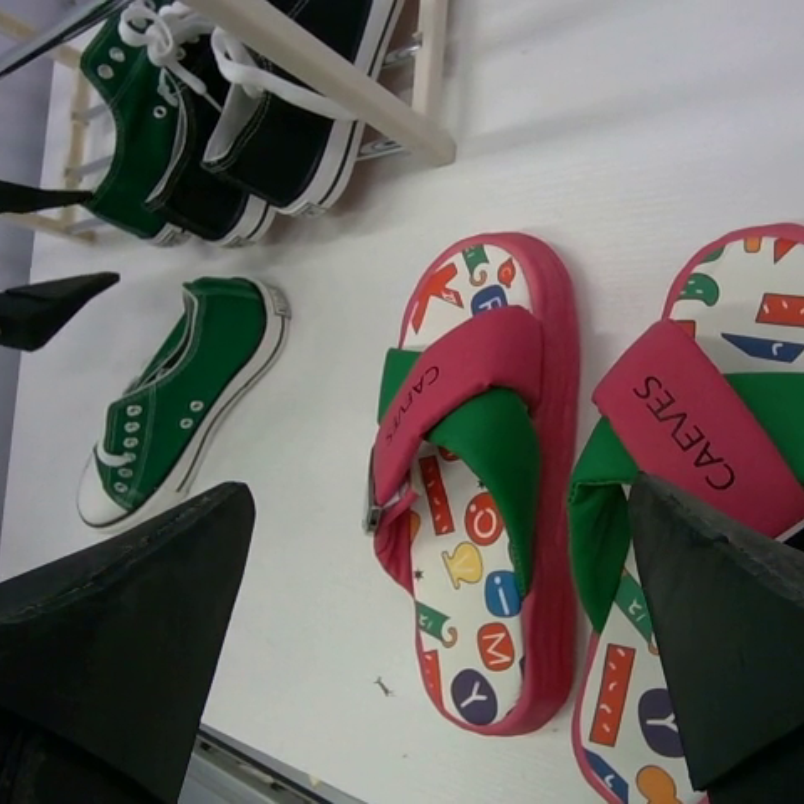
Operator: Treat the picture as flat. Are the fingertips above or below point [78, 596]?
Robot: above
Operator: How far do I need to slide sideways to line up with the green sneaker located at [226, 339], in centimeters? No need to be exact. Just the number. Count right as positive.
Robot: -15
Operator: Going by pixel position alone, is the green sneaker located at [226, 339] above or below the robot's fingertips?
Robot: above
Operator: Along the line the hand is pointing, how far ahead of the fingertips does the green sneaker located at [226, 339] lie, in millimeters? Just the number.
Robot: 241
